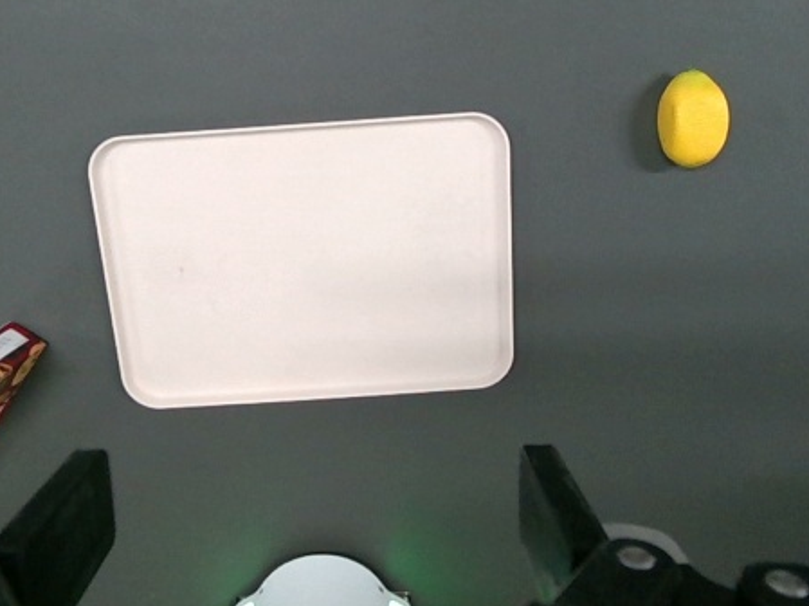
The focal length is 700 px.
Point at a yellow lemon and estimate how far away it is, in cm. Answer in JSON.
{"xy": [694, 119], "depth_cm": 57.6}
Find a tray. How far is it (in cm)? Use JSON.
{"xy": [305, 257], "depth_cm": 64.1}
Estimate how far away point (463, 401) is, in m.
0.67
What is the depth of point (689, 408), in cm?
67.6
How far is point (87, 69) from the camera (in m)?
0.61
